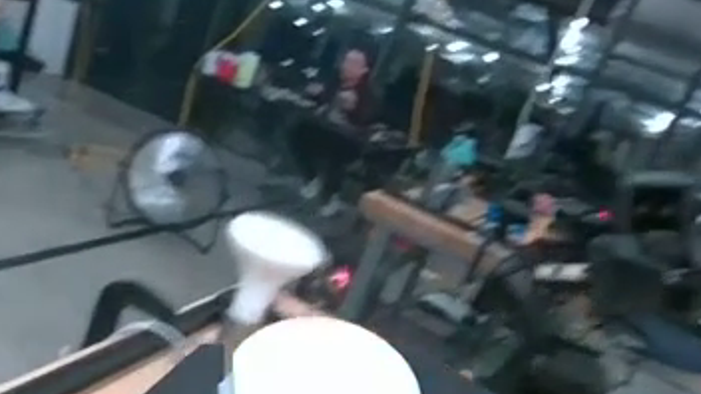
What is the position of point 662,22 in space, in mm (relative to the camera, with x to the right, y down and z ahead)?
(1762, -988, 4114)

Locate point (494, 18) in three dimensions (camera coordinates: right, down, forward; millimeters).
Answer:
(887, -1121, 4400)

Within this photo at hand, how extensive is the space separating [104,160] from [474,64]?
2523 mm

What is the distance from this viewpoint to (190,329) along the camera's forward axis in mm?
684

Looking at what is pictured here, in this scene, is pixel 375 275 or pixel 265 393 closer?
pixel 265 393

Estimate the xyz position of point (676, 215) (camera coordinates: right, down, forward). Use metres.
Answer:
(0.255, 0.017, 0.556)

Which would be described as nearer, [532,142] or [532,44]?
[532,142]

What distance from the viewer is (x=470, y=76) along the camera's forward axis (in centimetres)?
442.6

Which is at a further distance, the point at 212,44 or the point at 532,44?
the point at 212,44

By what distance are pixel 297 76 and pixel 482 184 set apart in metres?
2.640

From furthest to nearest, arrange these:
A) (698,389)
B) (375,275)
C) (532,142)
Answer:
(698,389), (532,142), (375,275)

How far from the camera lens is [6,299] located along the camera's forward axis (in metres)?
2.253

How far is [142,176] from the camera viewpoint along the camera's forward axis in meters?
3.393

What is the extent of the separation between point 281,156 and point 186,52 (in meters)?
1.153

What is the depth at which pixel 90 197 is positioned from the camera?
12.058 ft

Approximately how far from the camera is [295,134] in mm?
4575

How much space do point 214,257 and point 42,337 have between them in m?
1.513

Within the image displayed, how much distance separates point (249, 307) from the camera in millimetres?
623

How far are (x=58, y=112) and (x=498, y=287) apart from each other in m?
4.578

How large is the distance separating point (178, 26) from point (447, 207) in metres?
3.408

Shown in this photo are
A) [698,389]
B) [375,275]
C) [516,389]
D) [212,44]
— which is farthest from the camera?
[212,44]

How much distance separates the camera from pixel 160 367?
0.625 metres

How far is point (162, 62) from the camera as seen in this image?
4.959 m
